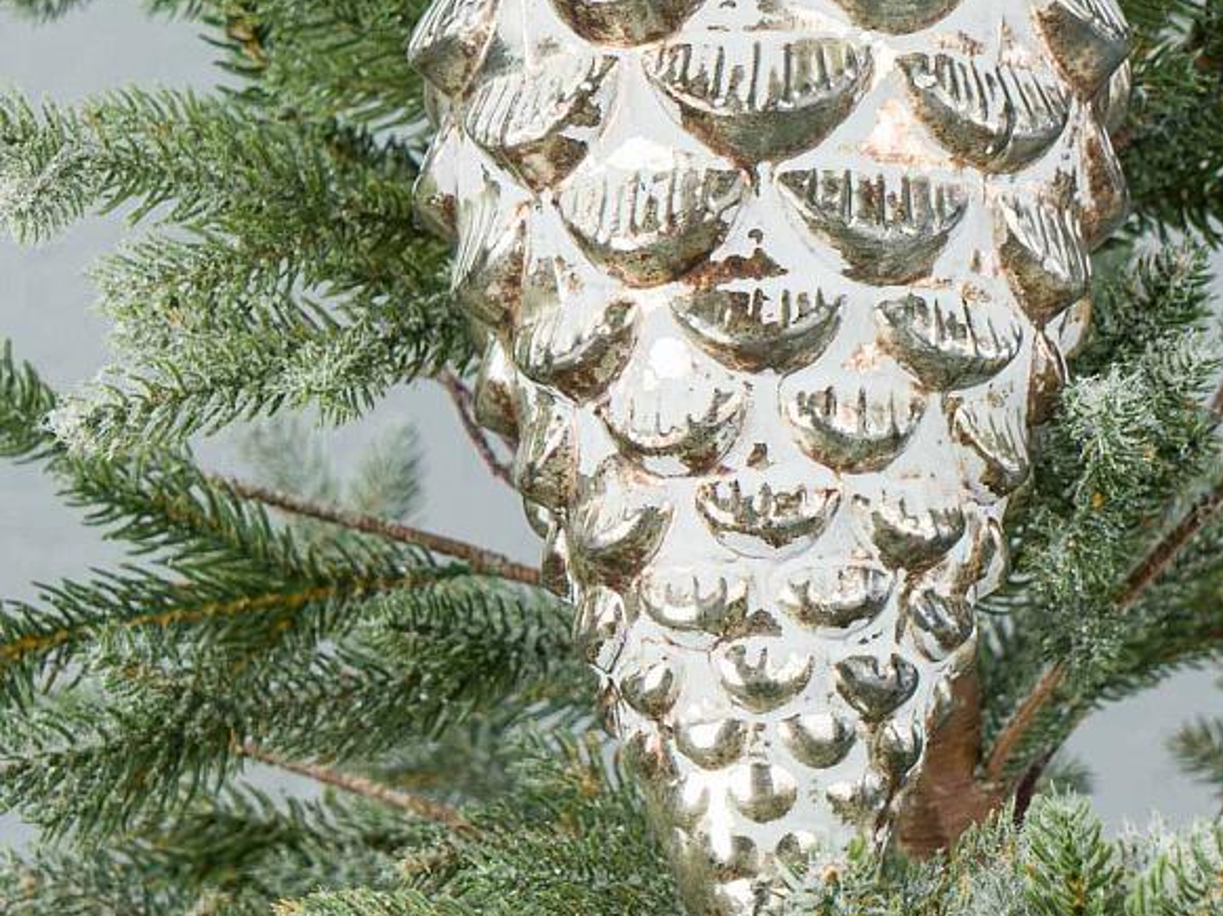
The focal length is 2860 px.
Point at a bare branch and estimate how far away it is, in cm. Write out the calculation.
Pixel: (387, 532)
Opposite edges: (215, 477), (539, 578)
Apparent size = sqrt((539 - 215)**2 + (578 - 477)**2) = 339 px
Actual size ~ 7.1 cm
Distance from the camera = focal length * actual size / apparent size = 2860 * 7.1 / 339 = 59.9 cm
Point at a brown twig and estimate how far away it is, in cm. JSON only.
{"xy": [1221, 498], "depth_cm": 53.7}
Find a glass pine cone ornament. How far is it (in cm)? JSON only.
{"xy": [772, 244], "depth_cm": 44.1}
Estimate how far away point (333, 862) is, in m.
0.61
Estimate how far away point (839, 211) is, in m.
0.44
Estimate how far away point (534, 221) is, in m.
0.45
